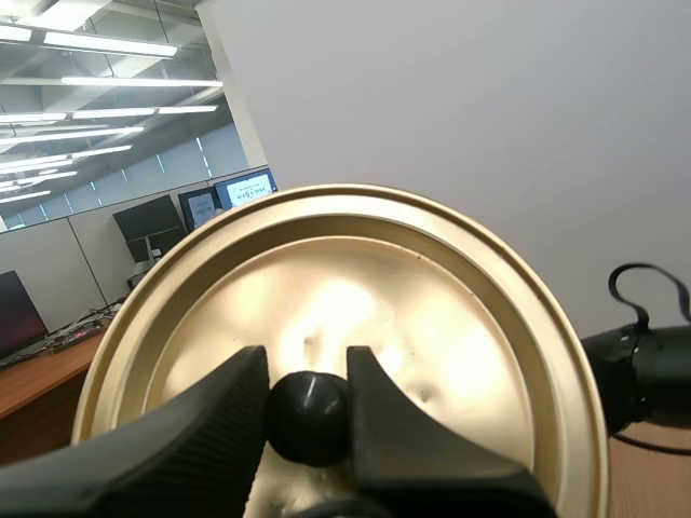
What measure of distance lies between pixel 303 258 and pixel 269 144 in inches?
23.54

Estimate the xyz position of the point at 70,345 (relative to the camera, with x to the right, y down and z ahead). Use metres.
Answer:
(-1.392, 0.434, 2.050)

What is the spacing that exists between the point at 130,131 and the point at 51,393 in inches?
134.50

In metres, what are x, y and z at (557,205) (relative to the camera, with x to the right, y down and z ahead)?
(0.272, -0.070, 0.556)

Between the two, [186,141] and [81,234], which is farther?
[186,141]

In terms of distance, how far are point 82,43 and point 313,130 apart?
403.6 cm

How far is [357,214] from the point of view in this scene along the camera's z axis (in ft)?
0.509

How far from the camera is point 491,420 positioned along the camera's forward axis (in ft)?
0.429

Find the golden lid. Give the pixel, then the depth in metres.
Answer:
[432,324], 0.144 metres

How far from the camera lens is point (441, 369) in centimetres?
13.9

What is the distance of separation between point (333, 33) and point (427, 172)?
0.791ft

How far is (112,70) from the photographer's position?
4.212m

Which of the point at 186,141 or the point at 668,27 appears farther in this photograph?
the point at 186,141

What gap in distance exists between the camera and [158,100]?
4.597 meters

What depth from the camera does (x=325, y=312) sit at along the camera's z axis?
0.152 m

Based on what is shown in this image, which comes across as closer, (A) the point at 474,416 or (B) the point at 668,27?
(A) the point at 474,416

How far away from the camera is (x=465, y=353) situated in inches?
5.47

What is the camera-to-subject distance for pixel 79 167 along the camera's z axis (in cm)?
417.0
